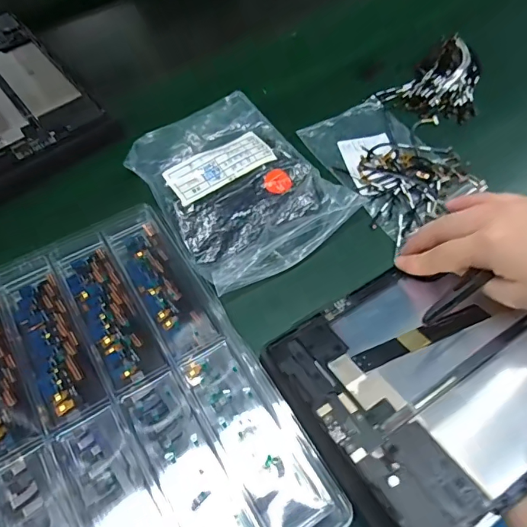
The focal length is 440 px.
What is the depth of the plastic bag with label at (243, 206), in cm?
37.9
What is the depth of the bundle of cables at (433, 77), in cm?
44.8
